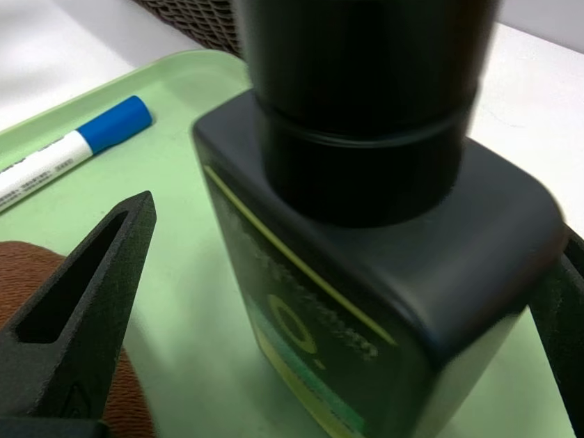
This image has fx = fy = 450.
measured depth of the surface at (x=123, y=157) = 9.5 inches
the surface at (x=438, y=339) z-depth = 2.3 inches
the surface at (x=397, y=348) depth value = 2.6 inches
